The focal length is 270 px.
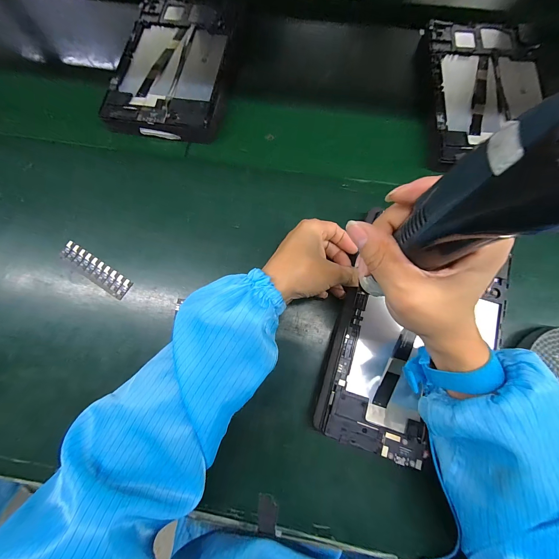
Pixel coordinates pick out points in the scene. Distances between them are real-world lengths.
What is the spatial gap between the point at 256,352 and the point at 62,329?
0.753ft

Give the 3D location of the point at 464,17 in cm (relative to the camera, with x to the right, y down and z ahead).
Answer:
(50.4, -71.6, 70.8)

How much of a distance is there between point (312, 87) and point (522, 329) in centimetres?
90.0

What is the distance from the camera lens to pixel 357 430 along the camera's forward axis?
0.255 metres

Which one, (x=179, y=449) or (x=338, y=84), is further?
(x=338, y=84)

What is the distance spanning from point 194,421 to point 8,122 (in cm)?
81.6

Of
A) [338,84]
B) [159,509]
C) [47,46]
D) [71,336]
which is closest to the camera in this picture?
[159,509]

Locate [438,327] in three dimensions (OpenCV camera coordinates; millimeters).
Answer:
(102, 30, 172)

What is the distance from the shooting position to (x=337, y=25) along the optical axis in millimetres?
748

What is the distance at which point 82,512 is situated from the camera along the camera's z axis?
0.612ft

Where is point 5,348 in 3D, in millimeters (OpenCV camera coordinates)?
(-288, 72, 278)

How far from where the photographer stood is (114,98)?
0.334 metres

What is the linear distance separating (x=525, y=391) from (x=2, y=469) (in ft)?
1.408

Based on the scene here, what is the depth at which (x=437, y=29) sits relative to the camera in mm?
360

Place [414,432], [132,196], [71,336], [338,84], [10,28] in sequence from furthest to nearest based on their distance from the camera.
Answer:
[338,84] > [10,28] > [132,196] > [71,336] > [414,432]

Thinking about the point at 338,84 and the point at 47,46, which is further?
the point at 338,84

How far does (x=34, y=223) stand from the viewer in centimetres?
31.9

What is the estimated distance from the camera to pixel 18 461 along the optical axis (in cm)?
24.8

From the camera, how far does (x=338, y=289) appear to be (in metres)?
0.292

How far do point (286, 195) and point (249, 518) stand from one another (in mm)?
343

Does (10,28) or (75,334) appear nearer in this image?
(75,334)

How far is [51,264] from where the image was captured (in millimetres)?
305

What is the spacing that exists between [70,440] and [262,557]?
0.623ft
